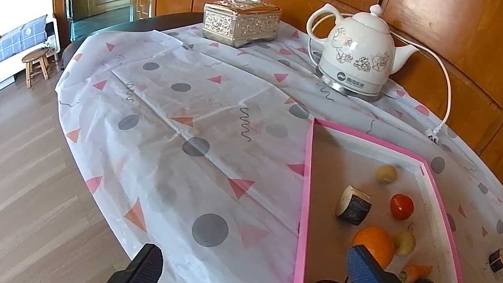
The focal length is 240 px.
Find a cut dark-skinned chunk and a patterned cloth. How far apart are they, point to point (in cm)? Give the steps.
Cut dark-skinned chunk: at (353, 205), depth ≈ 20.9 cm
Patterned cloth: at (185, 124), depth ≈ 28.5 cm
Gap across the image ≈ 19.9 cm
Depth gap = 28.5 - 20.9 = 7.6 cm
Total distance = √(gap across the image² + depth gap²) = √(19.9² + 7.6²) = 21.3 cm
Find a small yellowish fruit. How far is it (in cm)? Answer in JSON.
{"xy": [386, 174], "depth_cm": 27.4}
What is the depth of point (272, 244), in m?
0.20
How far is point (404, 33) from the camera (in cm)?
41.2
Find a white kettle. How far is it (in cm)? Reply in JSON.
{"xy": [358, 55], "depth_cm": 37.9}
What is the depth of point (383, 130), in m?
0.35
